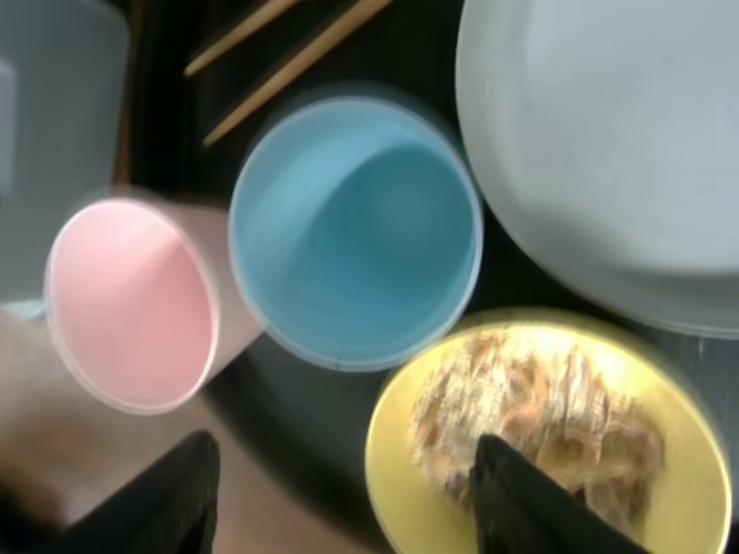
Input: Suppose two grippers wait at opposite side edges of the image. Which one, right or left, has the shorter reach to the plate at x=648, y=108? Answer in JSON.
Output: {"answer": "right"}
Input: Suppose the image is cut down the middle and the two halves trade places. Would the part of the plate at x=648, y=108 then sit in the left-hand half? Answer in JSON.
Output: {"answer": "yes"}
